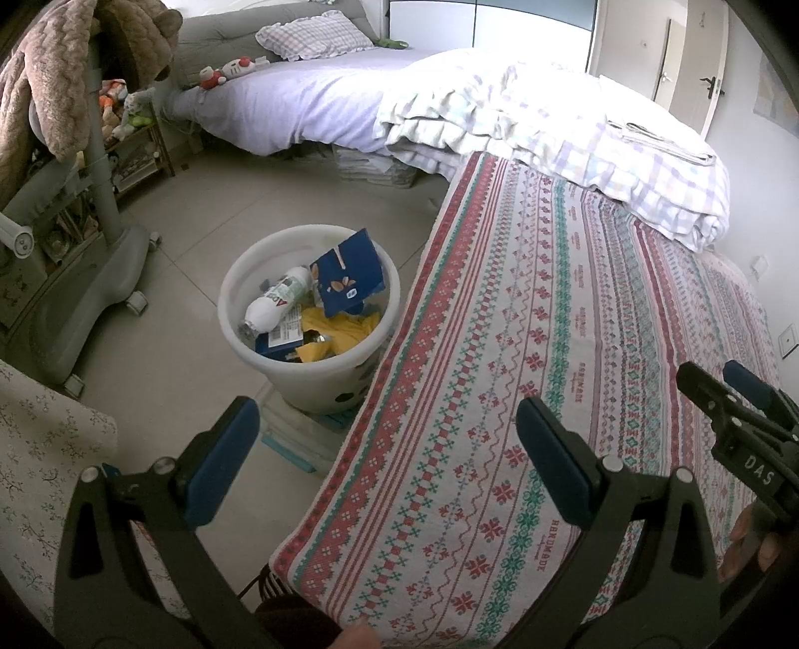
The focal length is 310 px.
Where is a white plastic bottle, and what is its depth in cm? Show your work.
Pixel: (277, 307)
Endpoints: (268, 289), (290, 311)
Apparent span = √((290 − 268)² + (311 − 289)²) = 31 px
Physical span ≈ 3.4 cm
Distance from the camera = focal length × physical span ÷ apparent span = 310 × 3.4 ÷ 31 = 34.0 cm
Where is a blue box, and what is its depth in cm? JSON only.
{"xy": [347, 272], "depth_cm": 32.1}
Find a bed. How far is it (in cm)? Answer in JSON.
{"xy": [310, 95], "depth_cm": 64.1}
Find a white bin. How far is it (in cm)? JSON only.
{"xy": [235, 280], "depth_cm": 29.7}
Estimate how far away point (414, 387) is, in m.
0.222
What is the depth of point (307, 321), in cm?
33.0
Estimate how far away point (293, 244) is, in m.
0.347
